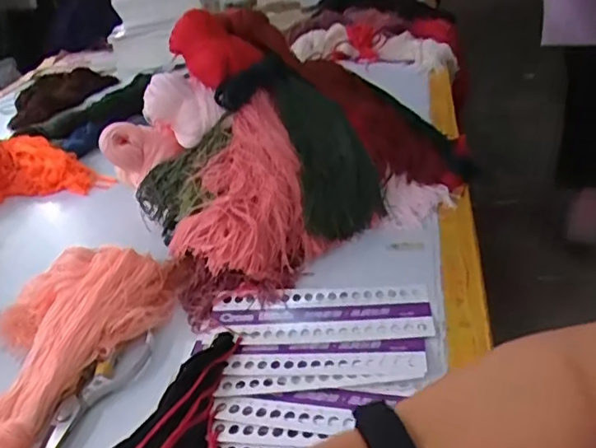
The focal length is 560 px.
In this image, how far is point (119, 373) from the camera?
57.4 centimetres

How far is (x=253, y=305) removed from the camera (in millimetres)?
646

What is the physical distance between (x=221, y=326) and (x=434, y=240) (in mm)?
297

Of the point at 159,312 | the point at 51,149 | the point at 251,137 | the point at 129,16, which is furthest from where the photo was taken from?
the point at 129,16

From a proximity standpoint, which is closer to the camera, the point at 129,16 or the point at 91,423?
the point at 91,423

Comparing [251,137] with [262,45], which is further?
[262,45]

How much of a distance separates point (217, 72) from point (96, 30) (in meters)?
1.243

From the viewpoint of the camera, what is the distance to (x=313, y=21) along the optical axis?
6.084 ft

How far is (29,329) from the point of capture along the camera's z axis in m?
0.652

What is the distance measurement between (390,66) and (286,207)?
3.995 feet

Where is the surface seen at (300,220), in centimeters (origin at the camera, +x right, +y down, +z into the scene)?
(0.3, -0.5, 69.9)

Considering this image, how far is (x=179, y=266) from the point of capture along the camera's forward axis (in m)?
0.706

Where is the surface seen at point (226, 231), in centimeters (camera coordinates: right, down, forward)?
(-8.5, 0.9, 66.9)

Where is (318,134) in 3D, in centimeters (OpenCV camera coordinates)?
(2.7, -12.1, 75.6)

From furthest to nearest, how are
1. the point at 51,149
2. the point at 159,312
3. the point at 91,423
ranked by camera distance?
the point at 51,149
the point at 159,312
the point at 91,423

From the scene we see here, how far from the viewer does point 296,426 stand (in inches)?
19.34

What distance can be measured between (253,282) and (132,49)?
1321 mm

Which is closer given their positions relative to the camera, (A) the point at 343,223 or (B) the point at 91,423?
(B) the point at 91,423

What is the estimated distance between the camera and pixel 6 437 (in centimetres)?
49.1

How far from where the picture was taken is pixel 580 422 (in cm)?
31.2

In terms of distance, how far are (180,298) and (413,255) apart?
29.3cm

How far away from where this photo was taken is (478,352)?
546 millimetres

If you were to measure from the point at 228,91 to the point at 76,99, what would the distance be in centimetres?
88.5
